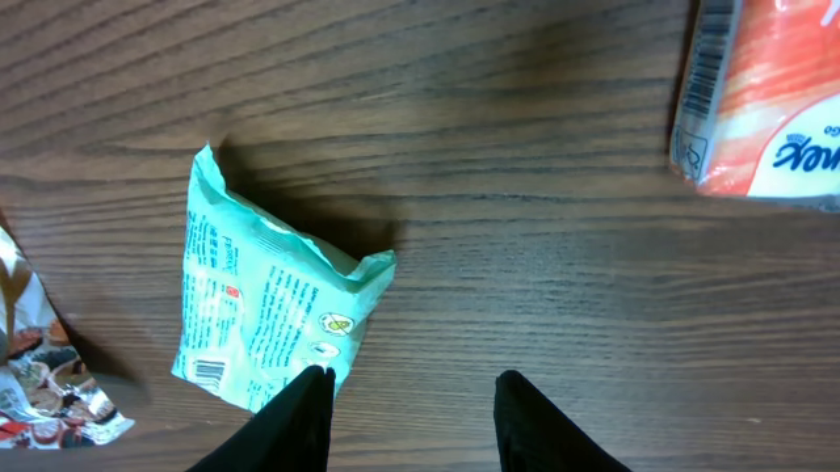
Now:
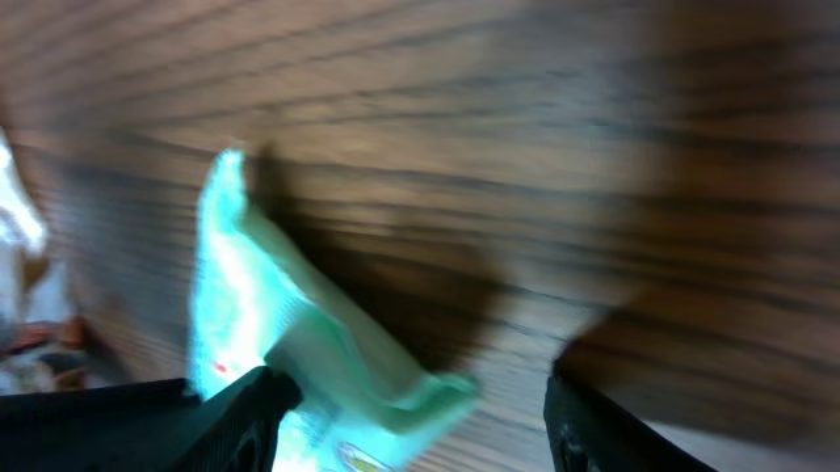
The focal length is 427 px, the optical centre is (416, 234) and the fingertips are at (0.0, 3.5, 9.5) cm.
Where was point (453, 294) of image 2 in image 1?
[369, 211]
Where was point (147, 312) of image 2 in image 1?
[133, 295]
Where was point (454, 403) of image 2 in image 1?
[383, 270]
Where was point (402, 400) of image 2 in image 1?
[350, 275]
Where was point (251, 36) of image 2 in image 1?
[200, 63]
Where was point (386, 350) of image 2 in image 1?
[334, 252]
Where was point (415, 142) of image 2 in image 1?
[327, 118]
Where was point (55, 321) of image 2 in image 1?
[39, 326]
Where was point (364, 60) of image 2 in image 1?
[285, 71]
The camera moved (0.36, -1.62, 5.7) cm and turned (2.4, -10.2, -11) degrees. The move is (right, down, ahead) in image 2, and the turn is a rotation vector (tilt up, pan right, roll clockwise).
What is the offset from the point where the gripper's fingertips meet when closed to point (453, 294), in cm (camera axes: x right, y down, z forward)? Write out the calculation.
Same point in image 1: (369, 211)
Lens distortion: small
Corrected for the turn = (369, 211) rotated by (-2.4, 10.2, 11) degrees = (448, 228)
Parallax in y = 228 - 294 = -66 px
Pixels from centre = 228 - 234 = -6 px
Depth = (focal length * move down - pixels from centre * move ahead) / parallax = (427 * (-1.62) - (-6) * 5.7) / (-66) = (-691.74 - (-34.2)) / (-66) = -657.54 / (-66) = 10.0 cm
Right of the camera = (x - centre x) * depth / focal length = (453 - 416) * 10.0 / 427 = 0.9 cm
Down from the camera = (y - centre y) * depth / focal length = (294 - 234) * 10.0 / 427 = 1.4 cm
Offset = (right, down, depth) - fingertips = (0.9, 1.4, 10.0) - (0.0, 3.5, 9.5) = (0.9, -2.1, 0.5) cm
Would closing now pinch that exact spot? maybe
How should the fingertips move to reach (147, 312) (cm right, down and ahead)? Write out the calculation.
Same point in image 1: (133, 295)
Lens distortion: small
Corrected for the turn = (133, 295) rotated by (-2.4, 10.2, 11) degrees = (223, 263)
Parallax in x = 223 - 147 = 76 px
Pixels from centre = 223 - 416 = -193 px
Depth = (focal length * move right - pixels from centre * move ahead) / parallax = (427 * 0.36 - (-193) * 5.7) / 76 = (153.72 - (-1100.1)) / 76 = 1253.82 / 76 = 16.5 cm
Right of the camera = (x - centre x) * depth / focal length = (147 - 416) * 16.5 / 427 = -10.4 cm
Down from the camera = (y - centre y) * depth / focal length = (312 - 234) * 16.5 / 427 = 3.0 cm
Offset = (right, down, depth) - fingertips = (-10.4, 3.0, 16.5) - (0.0, 3.5, 9.5) = (-10.4, -0.5, 7.0) cm
Would closing now pinch that exact spot? no
